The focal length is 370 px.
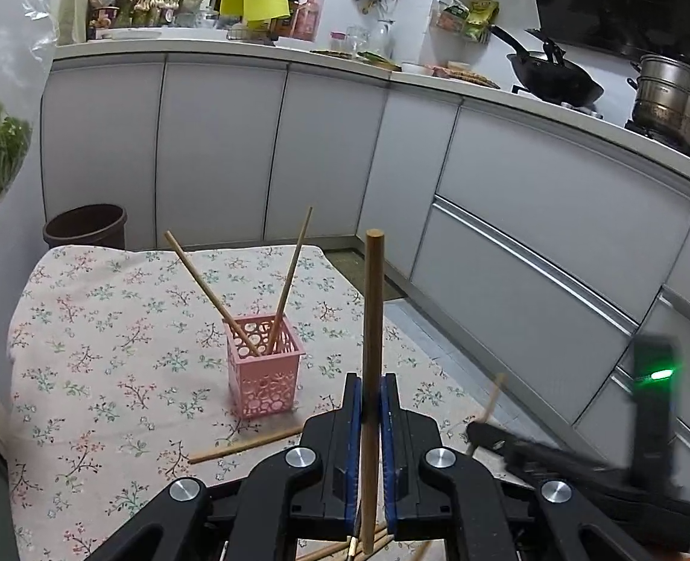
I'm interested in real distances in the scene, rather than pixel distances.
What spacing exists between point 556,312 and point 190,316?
775 mm

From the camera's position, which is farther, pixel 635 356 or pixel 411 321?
pixel 411 321

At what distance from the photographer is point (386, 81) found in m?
1.205

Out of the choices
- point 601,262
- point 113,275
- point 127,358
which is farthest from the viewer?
point 601,262

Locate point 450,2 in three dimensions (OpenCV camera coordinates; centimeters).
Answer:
(44.2, -125.6, 127.3)

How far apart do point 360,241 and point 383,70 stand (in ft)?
2.259

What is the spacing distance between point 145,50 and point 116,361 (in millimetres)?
873

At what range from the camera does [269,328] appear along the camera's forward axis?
1.417 feet

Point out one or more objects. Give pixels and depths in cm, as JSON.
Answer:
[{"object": "pink perforated basket", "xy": [265, 368], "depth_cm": 36.9}, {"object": "wooden chopstick", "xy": [374, 298], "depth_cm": 11.0}, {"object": "dark bin", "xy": [84, 226], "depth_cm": 87.3}]

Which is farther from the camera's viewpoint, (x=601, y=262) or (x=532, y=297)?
(x=532, y=297)

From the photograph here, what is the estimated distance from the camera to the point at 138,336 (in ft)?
1.546

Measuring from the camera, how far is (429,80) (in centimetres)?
102.1

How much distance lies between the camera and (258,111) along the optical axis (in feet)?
3.506

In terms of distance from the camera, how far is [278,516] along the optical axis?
2.38 inches

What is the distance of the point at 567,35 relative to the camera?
0.982 m

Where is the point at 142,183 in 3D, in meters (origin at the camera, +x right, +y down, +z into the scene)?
(-0.630, -0.303, 1.002)

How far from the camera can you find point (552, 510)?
55 mm

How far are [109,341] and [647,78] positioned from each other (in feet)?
4.223
